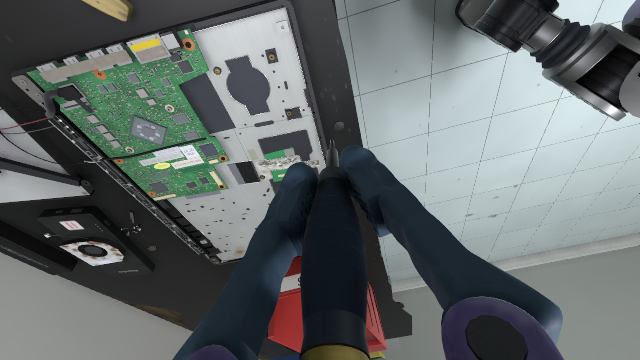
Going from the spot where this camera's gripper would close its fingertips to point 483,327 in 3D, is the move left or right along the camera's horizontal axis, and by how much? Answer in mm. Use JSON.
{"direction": "right", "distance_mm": 25}

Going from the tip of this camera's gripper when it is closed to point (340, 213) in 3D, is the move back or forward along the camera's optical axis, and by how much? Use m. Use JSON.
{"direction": "back", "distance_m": 0.041}

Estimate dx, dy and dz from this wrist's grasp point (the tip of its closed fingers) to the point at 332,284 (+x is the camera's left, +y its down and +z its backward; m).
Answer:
(0.003, 0.030, 0.065)

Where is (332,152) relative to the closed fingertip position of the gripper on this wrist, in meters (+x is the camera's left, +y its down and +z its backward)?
(-0.001, -0.015, -0.018)

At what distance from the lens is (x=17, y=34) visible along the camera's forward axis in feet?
0.654

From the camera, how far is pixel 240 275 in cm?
8.6

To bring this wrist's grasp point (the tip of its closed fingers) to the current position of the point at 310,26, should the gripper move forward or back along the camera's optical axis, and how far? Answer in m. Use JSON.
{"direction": "forward", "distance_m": 0.077}

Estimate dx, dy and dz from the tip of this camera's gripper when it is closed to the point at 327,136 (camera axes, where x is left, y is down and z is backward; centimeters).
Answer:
(-0.2, -4.8, -15.7)

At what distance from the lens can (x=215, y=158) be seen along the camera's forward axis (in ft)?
0.921

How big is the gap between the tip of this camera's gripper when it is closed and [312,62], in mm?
144

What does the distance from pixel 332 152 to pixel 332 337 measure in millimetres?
108

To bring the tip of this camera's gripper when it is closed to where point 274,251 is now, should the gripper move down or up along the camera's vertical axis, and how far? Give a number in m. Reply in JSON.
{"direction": "down", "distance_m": 0.028}

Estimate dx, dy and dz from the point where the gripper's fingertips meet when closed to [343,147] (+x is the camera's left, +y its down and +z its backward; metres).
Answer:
(-0.022, -0.037, -0.170)

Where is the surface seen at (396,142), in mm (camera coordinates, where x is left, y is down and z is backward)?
(-377, -185, -1266)

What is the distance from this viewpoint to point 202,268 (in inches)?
18.82

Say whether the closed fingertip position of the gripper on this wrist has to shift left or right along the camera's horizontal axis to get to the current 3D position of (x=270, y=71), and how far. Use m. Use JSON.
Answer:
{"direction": "left", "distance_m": 0.050}

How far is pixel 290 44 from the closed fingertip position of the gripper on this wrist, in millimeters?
136

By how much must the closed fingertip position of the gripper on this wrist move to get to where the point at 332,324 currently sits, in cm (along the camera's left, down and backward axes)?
(0.3, 3.7, 7.3)

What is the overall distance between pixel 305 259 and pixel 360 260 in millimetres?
17
